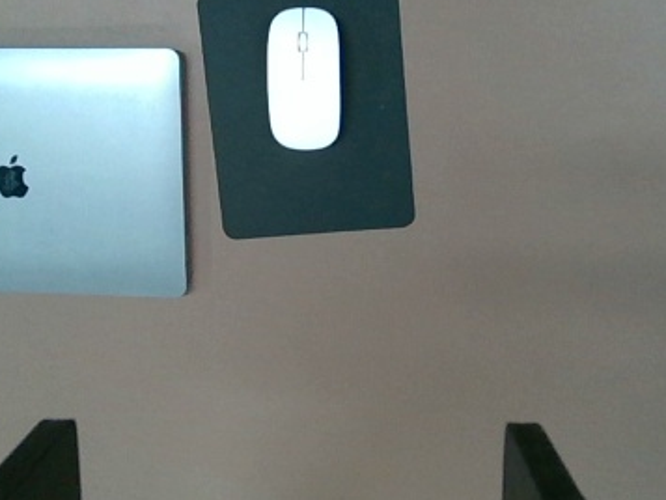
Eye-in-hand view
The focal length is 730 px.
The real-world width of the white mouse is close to 0.06 metres.
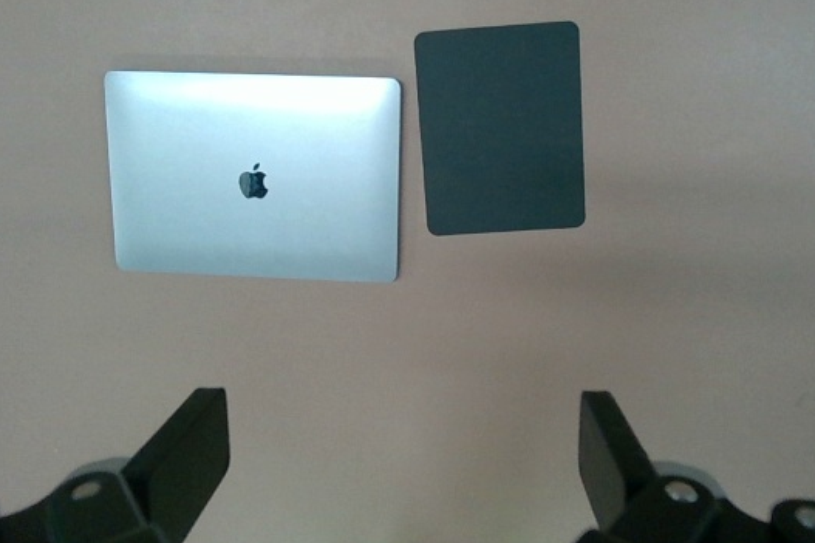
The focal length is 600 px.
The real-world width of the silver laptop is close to 0.21 metres.
